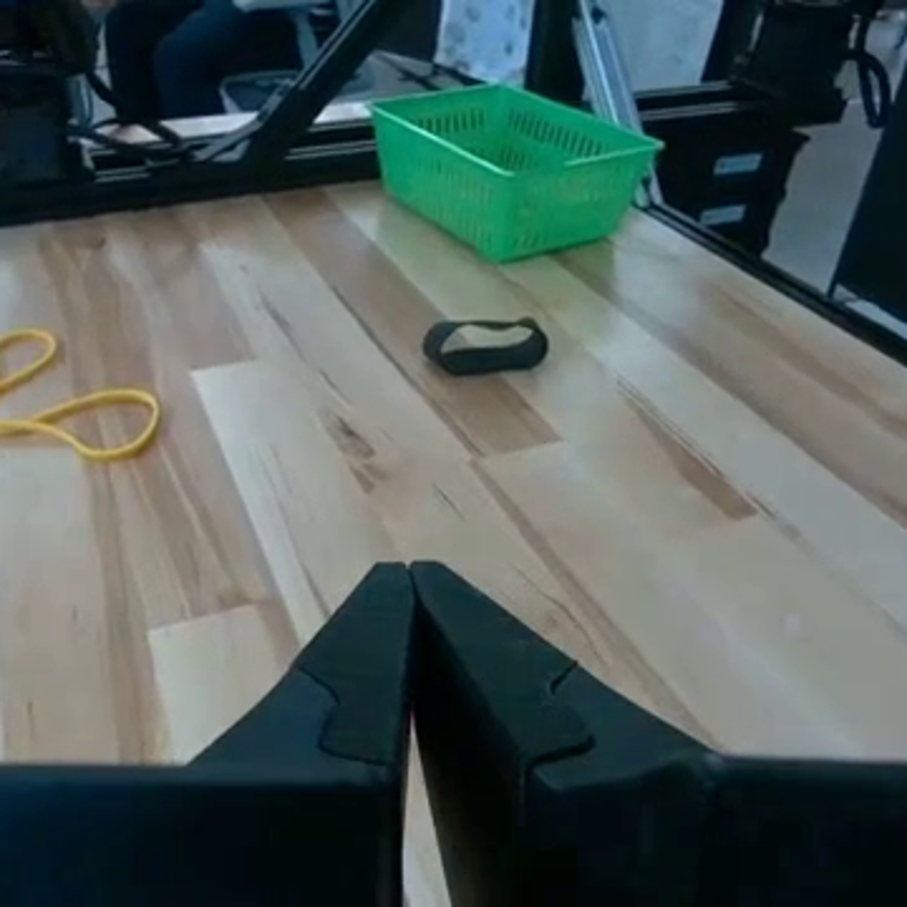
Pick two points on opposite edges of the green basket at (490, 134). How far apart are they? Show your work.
Physical size: about 15.8 cm
Edges: (374, 125), (617, 216)
Apparent size = sqrt((617 - 374)^2 + (216 - 125)^2) = 259 px
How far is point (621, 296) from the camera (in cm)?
43.3
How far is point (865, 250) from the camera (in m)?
2.130
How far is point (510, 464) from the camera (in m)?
0.320
